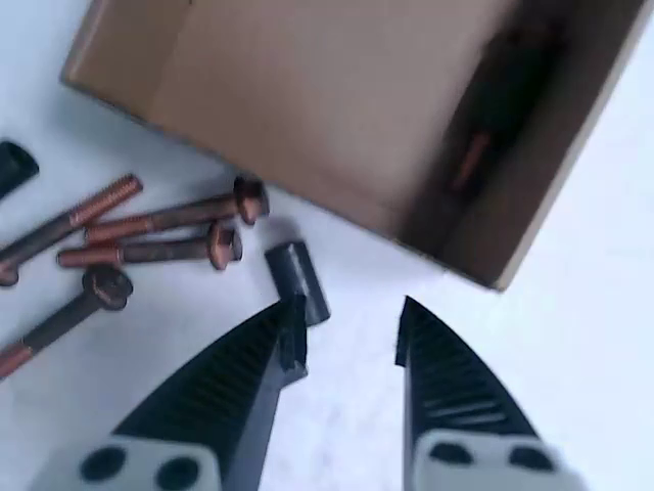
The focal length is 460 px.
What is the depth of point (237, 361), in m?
0.106
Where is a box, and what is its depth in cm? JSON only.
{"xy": [296, 113], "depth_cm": 18.9}
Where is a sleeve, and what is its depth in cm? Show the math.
Position in the image: (298, 279)
Endpoints: (283, 244), (312, 326)
Size in the image = √((312 − 283)² + (326 − 244)²) = 87 px
True size ≈ 3.4 cm
Distance = focal length × true size ÷ size in the image = 460 × 3.4 ÷ 87 = 18.0 cm
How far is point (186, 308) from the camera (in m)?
0.196
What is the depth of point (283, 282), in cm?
18.0
